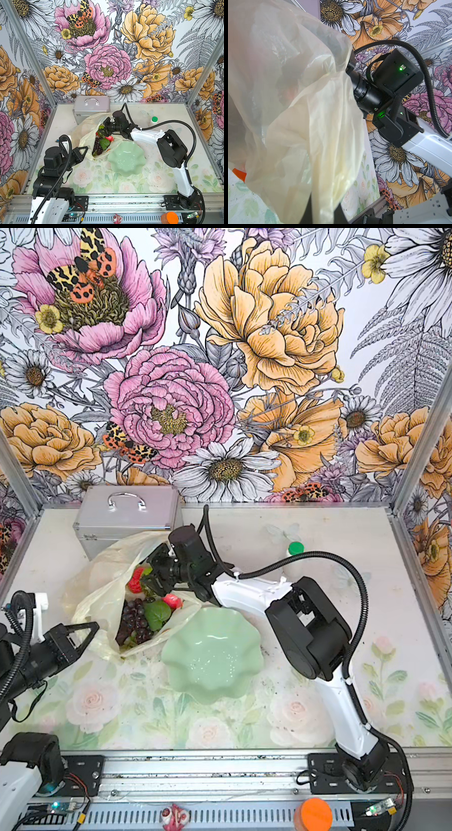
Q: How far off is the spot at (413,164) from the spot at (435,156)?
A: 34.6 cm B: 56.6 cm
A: B
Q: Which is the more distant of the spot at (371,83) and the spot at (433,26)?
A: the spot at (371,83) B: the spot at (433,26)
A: B
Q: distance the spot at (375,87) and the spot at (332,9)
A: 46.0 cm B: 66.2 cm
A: A
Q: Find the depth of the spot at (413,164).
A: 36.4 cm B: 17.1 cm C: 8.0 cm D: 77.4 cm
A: D
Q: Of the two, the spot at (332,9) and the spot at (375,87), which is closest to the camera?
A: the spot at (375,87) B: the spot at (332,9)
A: A
